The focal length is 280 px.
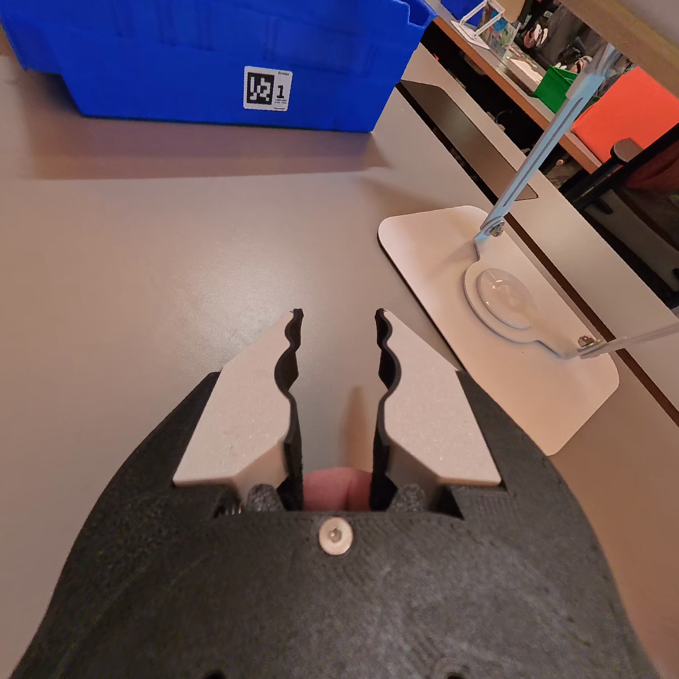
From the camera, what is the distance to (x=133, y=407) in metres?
0.136

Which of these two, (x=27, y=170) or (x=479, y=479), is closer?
(x=479, y=479)

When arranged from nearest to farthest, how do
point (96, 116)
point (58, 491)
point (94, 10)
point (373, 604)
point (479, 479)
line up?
point (373, 604)
point (479, 479)
point (58, 491)
point (94, 10)
point (96, 116)

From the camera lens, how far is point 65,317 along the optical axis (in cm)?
14.4

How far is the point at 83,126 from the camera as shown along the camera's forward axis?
0.201 metres

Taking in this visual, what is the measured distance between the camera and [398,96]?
15.56 inches

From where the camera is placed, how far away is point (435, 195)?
310mm

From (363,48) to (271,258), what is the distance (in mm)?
200

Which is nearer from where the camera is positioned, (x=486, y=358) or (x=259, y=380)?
(x=259, y=380)

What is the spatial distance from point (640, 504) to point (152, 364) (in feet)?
1.112

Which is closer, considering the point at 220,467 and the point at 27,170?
the point at 220,467

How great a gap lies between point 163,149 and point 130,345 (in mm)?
163

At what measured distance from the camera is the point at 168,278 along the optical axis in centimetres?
17.1

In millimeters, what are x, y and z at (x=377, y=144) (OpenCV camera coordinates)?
(43, -220, 320)

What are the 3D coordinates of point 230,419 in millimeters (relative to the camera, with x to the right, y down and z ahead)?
(-29, 21, 75)

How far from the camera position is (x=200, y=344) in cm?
15.9

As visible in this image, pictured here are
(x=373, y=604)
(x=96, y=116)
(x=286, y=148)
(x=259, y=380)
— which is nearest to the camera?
(x=373, y=604)

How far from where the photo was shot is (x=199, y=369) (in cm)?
15.4

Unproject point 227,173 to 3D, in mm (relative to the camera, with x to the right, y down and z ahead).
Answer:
(-89, -132, 226)

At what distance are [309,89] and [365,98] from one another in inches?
2.46

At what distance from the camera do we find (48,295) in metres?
0.146

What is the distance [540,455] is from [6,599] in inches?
7.00

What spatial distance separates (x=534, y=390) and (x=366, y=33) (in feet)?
1.029
